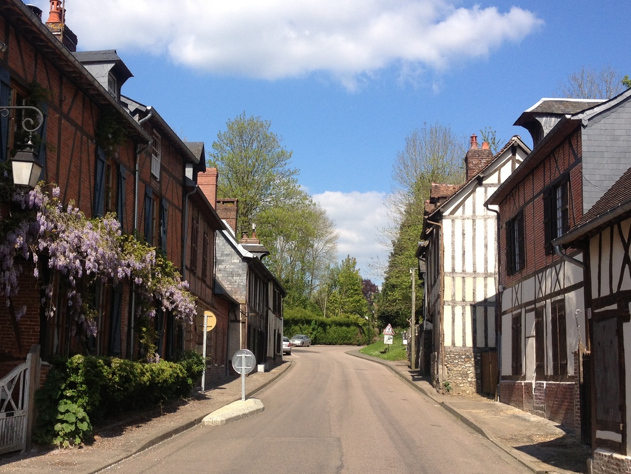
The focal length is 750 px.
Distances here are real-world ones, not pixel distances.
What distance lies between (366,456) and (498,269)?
1312 centimetres

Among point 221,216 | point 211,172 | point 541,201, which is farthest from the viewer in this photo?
point 221,216

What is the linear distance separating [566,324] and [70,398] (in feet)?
35.5

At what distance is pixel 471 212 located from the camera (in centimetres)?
2712

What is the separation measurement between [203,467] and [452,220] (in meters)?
18.0

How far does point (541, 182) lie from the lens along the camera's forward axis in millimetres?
19089

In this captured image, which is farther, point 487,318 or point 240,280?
point 240,280

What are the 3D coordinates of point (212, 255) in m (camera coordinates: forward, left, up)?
(28.12, 3.92, -0.70)

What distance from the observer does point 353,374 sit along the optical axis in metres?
35.5

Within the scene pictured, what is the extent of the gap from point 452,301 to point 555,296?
30.2ft

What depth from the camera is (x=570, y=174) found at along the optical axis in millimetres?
16764

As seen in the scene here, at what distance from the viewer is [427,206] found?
117 feet

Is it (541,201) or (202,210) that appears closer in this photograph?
(541,201)

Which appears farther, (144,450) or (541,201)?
(541,201)

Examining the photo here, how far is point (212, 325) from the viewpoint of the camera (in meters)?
23.0

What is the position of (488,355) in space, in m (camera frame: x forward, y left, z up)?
(24.77, -5.65, -3.88)

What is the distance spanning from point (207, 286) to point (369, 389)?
7.02 m

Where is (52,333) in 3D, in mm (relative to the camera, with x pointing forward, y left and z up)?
(13352, 4821, -1768)

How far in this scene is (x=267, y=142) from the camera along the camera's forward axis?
167 feet

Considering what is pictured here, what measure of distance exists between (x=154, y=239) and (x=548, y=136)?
10071 mm

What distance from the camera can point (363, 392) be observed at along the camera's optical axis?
2581 centimetres

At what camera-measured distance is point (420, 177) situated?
44.7 metres

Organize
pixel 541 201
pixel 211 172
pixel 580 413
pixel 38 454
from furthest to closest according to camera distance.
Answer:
pixel 211 172, pixel 541 201, pixel 580 413, pixel 38 454
